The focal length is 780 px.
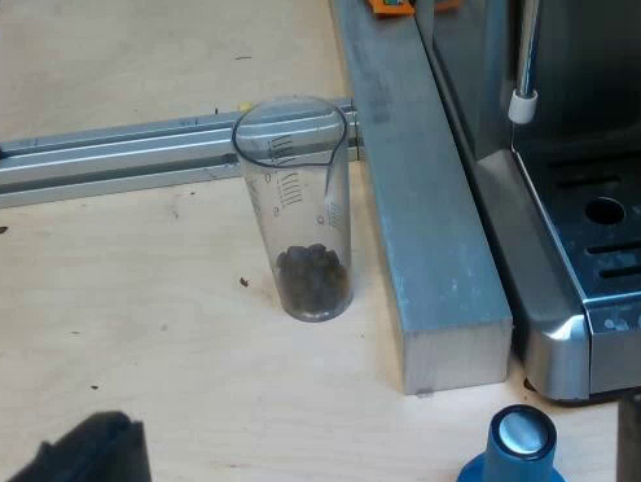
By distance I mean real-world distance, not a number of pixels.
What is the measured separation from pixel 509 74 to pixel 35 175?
29.0 cm

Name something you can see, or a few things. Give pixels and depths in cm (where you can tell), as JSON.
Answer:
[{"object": "metal rail", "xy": [96, 163], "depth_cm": 49.6}, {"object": "espresso machine", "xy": [640, 202], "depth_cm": 38.1}, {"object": "long metal bar", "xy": [422, 202], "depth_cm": 40.5}, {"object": "clear measuring glass", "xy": [298, 209]}]

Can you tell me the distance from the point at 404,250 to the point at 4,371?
0.715 ft

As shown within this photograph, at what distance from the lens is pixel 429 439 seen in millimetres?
365

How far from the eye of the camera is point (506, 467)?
0.284 meters

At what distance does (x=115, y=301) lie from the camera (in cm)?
44.7

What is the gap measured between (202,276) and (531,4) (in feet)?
0.746

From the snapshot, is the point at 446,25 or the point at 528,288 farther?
the point at 446,25

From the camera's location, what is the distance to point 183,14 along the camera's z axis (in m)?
0.655

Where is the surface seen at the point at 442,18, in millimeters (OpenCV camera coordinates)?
(74, -135, 486)

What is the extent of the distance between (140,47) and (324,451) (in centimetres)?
38.7

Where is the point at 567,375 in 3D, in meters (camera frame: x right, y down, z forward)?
(0.111, 0.060, 0.345)

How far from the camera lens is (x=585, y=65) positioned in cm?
39.1

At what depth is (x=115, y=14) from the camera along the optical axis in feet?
2.183

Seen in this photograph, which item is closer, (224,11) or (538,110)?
(538,110)

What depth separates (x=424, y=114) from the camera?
455 mm

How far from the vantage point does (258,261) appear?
45.9 cm
